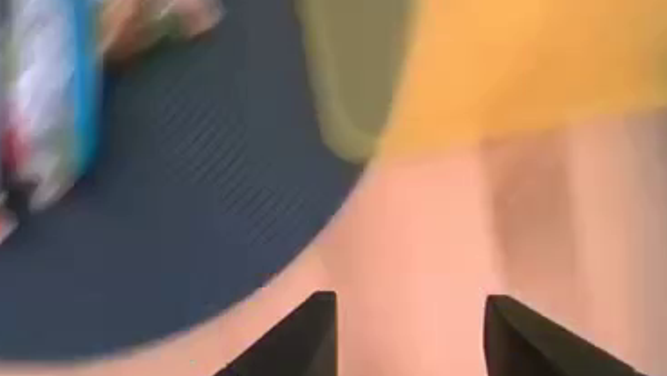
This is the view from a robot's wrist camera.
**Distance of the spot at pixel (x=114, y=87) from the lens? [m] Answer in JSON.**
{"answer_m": 0.291}

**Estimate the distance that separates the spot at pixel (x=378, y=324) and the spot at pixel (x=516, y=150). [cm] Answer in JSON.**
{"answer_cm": 11.6}

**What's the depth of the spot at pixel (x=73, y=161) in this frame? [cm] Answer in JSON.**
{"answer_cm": 26.8}

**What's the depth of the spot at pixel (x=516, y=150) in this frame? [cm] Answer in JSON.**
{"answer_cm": 30.1}

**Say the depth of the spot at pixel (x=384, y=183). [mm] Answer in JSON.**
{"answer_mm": 299}

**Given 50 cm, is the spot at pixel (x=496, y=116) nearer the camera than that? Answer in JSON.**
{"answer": true}

